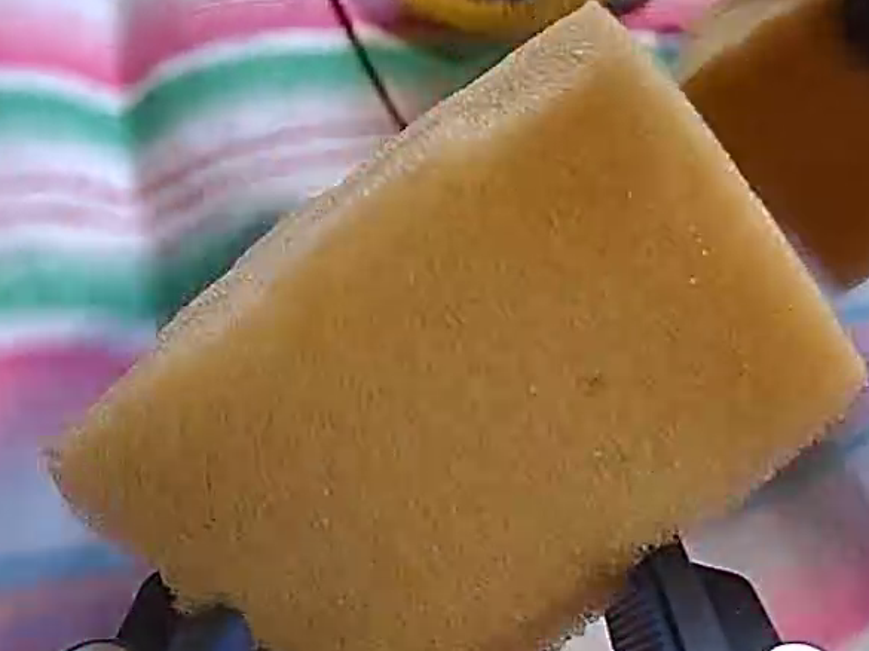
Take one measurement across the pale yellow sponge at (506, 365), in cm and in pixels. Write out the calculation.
Physical size ~ 7.6 cm
Edge pixels: (224, 607), (736, 169)
Apparent size = sqrt((736 - 224)**2 + (607 - 169)**2) = 674 px
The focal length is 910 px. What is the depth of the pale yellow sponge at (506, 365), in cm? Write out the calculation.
Distance from the camera = focal length * physical size / apparent size = 910 * 7.6 / 674 = 10.3 cm
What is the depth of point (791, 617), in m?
0.169
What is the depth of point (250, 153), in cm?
19.1
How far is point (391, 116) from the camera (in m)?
0.209
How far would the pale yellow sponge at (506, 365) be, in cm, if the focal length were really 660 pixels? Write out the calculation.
Distance from the camera = focal length * physical size / apparent size = 660 * 7.6 / 674 = 7.4 cm
